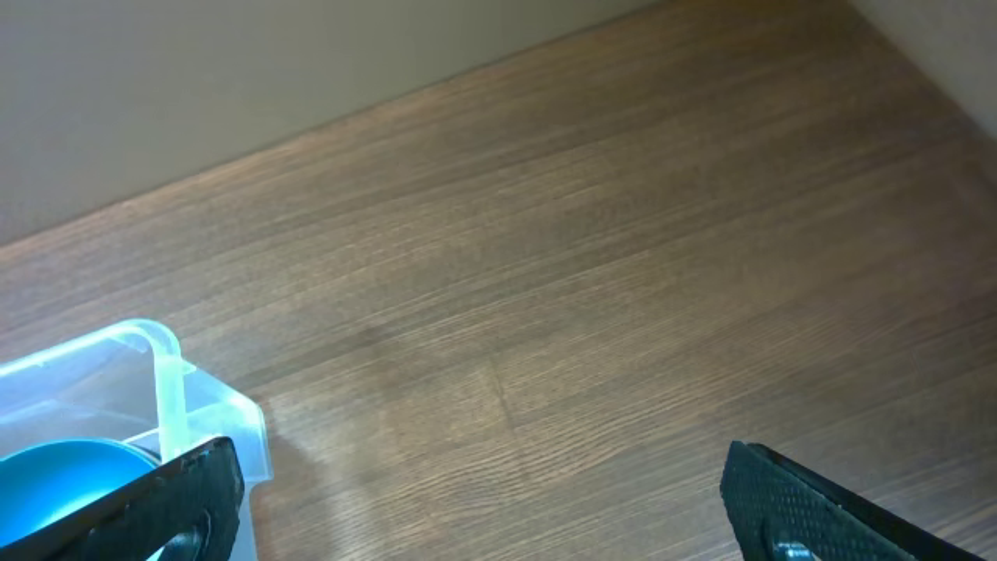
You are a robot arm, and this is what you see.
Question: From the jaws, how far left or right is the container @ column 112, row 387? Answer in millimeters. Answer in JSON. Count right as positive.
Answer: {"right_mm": -243}

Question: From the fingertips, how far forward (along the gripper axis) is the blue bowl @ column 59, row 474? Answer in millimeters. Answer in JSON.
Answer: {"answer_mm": 174}

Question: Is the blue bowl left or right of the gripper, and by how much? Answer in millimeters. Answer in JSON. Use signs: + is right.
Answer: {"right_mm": -288}

